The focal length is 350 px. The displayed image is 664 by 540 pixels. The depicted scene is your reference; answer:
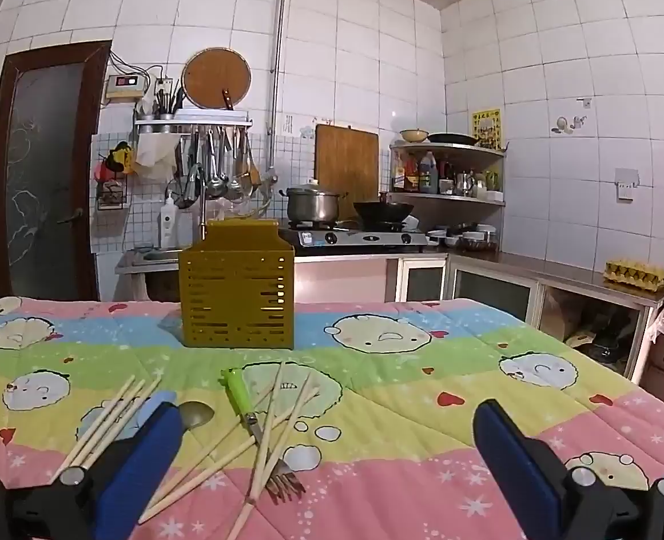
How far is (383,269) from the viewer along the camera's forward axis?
165.8 centimetres

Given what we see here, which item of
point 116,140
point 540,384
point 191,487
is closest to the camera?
point 191,487

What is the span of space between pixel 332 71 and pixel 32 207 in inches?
72.70

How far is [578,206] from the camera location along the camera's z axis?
1592 mm

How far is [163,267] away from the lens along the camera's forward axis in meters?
1.12

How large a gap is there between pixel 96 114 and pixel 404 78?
193.8 cm

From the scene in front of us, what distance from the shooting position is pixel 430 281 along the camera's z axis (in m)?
1.75

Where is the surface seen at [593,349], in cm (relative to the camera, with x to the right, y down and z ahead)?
(106.2, 29.4, 110.9)

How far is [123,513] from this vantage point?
5.7cm

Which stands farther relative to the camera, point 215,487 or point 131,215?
point 131,215

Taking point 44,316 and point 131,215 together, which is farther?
point 131,215

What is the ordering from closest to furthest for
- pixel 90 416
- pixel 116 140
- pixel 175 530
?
pixel 175 530, pixel 90 416, pixel 116 140

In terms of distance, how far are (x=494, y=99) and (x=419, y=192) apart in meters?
0.88

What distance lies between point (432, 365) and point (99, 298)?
1.71 meters

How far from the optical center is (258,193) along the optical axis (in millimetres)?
1796

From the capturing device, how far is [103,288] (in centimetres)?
150.7

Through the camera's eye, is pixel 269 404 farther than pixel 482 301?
No

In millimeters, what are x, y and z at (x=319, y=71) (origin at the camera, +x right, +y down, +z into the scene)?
(-67, -1198, 1886)

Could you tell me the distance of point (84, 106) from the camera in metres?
1.31

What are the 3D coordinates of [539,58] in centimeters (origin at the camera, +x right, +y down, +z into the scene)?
(129.1, -135.8, 162.9)

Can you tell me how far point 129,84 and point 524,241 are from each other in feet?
7.75

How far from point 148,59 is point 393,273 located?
1684 millimetres

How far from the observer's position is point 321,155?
195.5cm
